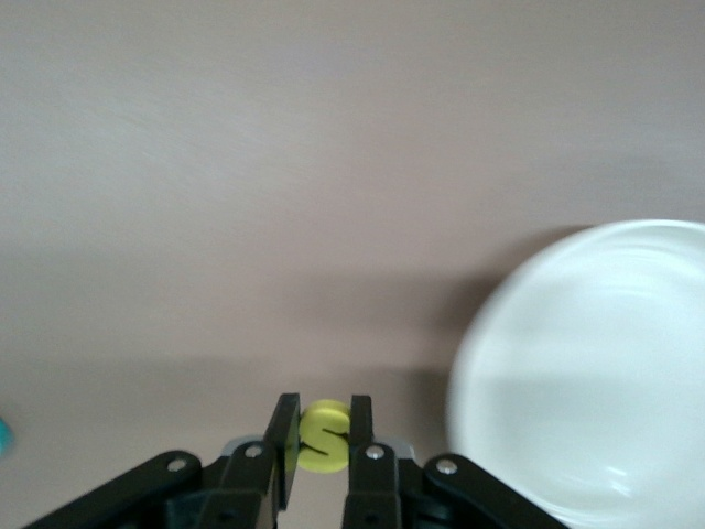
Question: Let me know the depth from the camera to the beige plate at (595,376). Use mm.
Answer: The beige plate at (595,376) sits about 242mm away.

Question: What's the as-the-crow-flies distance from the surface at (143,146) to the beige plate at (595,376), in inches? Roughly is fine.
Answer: About 11in.

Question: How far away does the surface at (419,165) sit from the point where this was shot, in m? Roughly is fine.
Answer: That's 0.23m.

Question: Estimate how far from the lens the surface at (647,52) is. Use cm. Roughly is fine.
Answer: Looks like 22cm.

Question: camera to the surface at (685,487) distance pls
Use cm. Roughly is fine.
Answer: Depth: 25cm.

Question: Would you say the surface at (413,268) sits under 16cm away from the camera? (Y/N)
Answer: N

